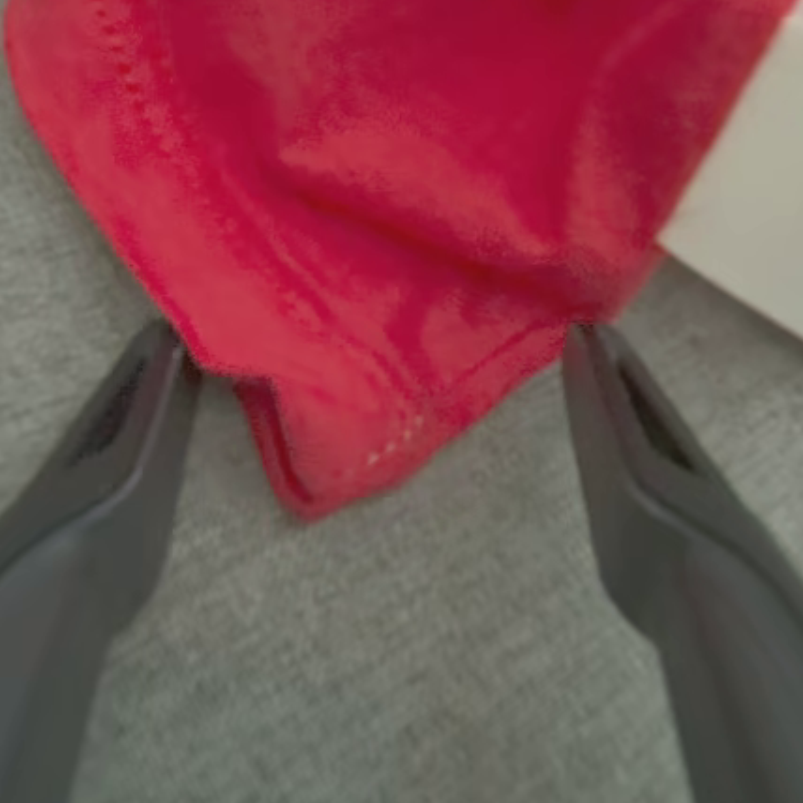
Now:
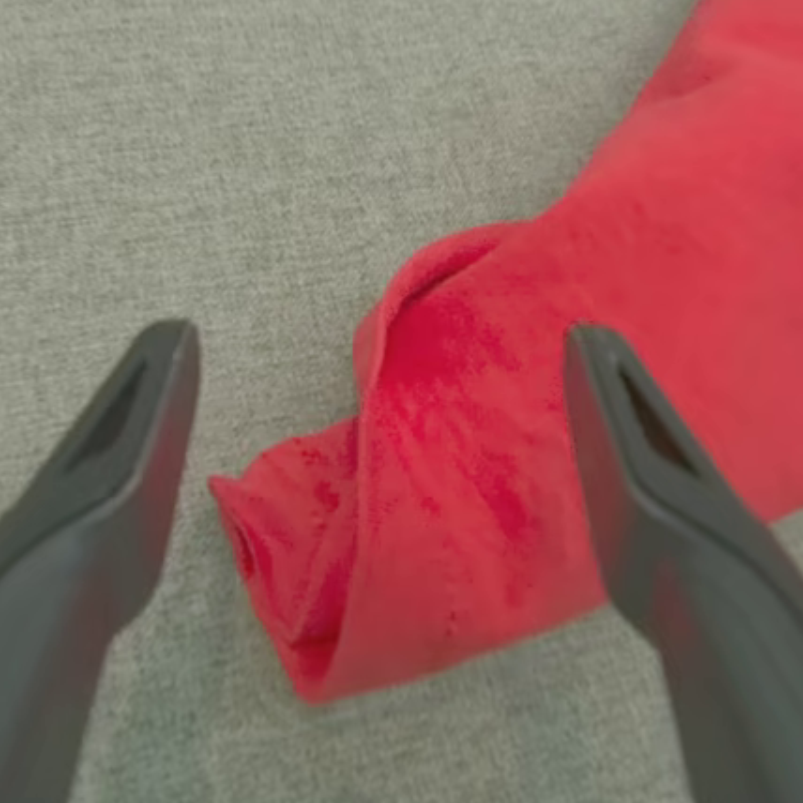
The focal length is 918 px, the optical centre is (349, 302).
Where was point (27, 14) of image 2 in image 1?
out of view
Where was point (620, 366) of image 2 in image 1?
on the gripper
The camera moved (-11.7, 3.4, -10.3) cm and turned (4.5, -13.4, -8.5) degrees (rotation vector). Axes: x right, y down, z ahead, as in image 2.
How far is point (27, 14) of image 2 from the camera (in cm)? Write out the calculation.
Same point in image 1: out of view, so can't triangulate
Depth ≈ 18.8 cm
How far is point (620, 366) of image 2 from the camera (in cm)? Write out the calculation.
Same point in image 1: it moves with the camera, so can't triangulate
Depth ≈ 9.4 cm
